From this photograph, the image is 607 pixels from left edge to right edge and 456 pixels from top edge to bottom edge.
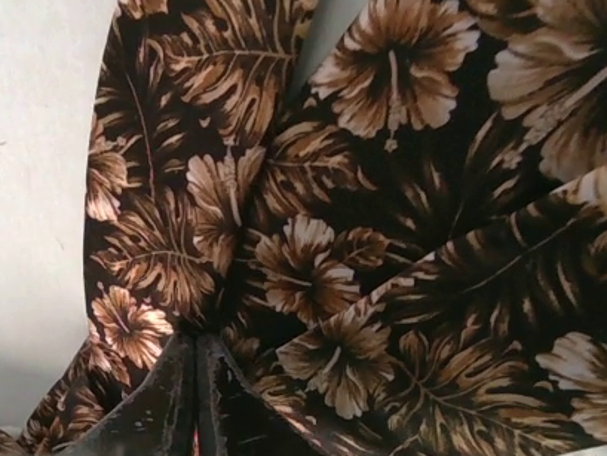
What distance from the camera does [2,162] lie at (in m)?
0.166

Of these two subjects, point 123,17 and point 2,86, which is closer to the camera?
point 123,17

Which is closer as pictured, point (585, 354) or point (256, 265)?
point (585, 354)

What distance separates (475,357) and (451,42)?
0.151 feet

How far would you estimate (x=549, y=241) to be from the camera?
0.089 metres

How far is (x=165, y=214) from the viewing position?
0.121m

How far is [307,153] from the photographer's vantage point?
0.104 m

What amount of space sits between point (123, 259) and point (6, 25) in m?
0.062

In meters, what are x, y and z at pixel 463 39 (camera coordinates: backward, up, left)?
(-0.084, 0.023, -0.019)

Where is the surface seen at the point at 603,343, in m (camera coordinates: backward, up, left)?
(-0.090, -0.015, -0.039)

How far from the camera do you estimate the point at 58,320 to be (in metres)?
0.188

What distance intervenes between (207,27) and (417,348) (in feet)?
0.200

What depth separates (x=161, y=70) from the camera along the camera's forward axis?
10.8cm

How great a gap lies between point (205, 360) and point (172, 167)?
37mm

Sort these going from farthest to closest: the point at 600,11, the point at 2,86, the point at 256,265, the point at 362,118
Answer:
the point at 2,86 > the point at 256,265 > the point at 362,118 > the point at 600,11

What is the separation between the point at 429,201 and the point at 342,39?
2.6cm

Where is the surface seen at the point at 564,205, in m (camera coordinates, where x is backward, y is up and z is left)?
(-0.086, 0.003, -0.032)

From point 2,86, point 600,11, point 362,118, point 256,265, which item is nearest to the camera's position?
point 600,11

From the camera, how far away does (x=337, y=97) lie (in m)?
0.097

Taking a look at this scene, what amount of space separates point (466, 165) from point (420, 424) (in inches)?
1.80

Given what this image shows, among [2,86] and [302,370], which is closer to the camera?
[302,370]

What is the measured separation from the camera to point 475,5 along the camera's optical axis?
82mm

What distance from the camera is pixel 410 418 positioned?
0.367 feet
